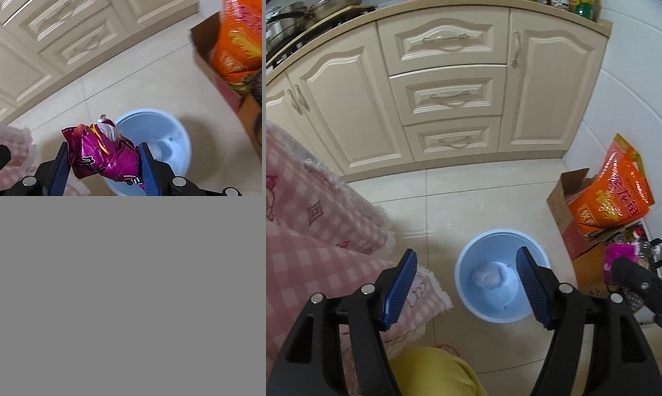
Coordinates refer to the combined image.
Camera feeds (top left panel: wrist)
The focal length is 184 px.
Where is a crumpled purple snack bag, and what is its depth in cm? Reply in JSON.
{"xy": [103, 154], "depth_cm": 11.0}
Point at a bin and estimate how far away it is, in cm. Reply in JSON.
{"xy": [158, 132], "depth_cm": 60.5}
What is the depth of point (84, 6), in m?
0.669
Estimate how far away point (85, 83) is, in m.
0.995
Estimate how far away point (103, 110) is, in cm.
87.1
